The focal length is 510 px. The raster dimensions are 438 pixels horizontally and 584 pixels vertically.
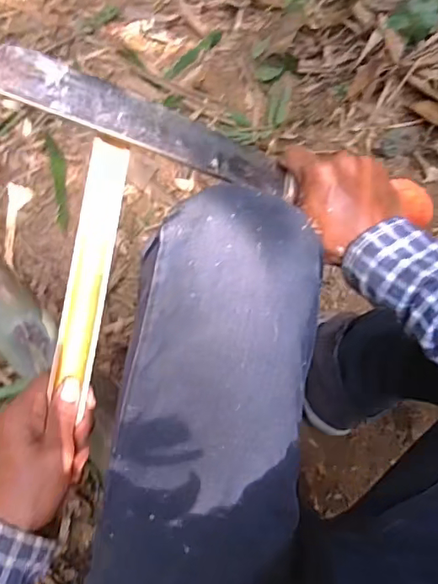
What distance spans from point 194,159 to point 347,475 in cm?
51.0

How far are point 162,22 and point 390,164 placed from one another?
3.557 feet

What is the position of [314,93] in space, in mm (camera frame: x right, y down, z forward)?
(234, -487, 1236)

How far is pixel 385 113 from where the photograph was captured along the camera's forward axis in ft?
3.48

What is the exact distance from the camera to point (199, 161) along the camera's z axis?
382 millimetres

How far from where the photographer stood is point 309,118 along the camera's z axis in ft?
4.11

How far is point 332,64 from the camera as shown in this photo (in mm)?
1250

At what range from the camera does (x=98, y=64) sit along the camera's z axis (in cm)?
162.0

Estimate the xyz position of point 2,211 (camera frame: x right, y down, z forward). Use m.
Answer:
(-0.480, -0.177, 1.085)

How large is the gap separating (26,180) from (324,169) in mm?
956

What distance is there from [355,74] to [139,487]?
1084 millimetres

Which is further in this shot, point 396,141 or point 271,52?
point 271,52

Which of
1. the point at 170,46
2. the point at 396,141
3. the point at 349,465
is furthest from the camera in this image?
the point at 170,46

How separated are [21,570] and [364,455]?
514 mm

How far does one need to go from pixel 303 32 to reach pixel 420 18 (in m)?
0.45

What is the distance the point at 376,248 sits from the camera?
38.0cm

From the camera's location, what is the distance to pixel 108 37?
67.38 inches

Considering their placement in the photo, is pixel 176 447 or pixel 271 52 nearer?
pixel 176 447

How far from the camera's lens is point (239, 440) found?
336 mm

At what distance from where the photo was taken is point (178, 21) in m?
1.67

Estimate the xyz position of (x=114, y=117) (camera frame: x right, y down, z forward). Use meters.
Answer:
(-0.077, -0.128, 0.362)

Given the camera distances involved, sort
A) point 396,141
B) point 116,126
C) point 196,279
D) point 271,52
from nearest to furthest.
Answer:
1. point 196,279
2. point 116,126
3. point 396,141
4. point 271,52
